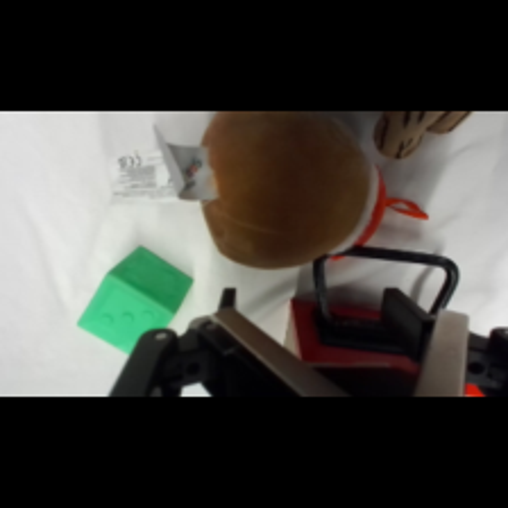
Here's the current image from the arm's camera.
[request] For an observer opposite the camera and looking at it, does the brown plush toy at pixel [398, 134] appear to the right of the bright green cube at pixel [144, 293]?
[reply] no
[request] Using only one horizontal arrow key, which one, left or right, walks a crosshair from the bright green cube at pixel [144, 293] onto the brown plush toy?
[reply] right
